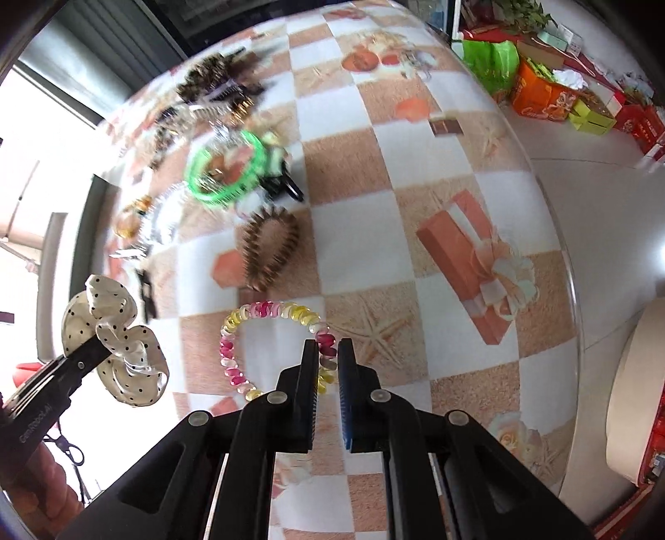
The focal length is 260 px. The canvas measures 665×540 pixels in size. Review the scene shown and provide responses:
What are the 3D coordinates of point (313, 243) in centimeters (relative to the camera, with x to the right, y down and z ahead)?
(-0.9, -2.8, 17.9)

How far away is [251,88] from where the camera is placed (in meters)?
0.22

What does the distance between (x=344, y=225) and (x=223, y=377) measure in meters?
0.15

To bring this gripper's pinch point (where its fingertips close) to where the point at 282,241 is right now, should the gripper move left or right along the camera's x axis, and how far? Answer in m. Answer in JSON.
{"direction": "left", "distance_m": 0.031}

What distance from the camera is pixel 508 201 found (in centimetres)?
14.4

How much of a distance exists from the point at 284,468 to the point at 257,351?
9.6 centimetres

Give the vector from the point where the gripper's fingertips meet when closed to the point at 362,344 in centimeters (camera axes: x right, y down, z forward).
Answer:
(2.3, 0.3, 3.1)

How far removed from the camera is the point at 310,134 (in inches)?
7.76

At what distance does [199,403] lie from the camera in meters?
0.18

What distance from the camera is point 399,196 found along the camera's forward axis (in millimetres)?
169

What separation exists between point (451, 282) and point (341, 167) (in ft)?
0.39

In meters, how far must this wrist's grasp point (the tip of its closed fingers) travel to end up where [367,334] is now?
0.04

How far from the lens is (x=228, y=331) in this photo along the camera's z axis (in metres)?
0.15

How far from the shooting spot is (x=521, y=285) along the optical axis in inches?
5.29

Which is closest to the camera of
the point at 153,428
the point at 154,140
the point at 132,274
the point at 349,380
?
the point at 349,380

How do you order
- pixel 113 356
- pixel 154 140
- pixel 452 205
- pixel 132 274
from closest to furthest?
pixel 113 356 < pixel 452 205 < pixel 132 274 < pixel 154 140

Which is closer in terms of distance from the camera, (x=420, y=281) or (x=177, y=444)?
(x=177, y=444)

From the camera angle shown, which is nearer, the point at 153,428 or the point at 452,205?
the point at 452,205

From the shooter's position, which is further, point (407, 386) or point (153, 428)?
point (153, 428)

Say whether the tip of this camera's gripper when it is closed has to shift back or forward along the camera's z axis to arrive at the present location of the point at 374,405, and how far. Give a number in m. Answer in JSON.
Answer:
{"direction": "back", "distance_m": 0.061}

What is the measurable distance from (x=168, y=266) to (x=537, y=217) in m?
0.31

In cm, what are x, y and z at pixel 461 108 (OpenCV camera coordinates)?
(11.9, -15.4, 16.2)

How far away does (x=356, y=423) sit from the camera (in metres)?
0.07

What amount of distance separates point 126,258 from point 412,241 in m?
0.29

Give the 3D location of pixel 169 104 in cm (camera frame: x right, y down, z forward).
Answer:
(-24.7, -28.4, 27.3)

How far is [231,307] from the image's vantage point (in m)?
0.18

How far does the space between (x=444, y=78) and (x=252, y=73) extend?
0.23 meters
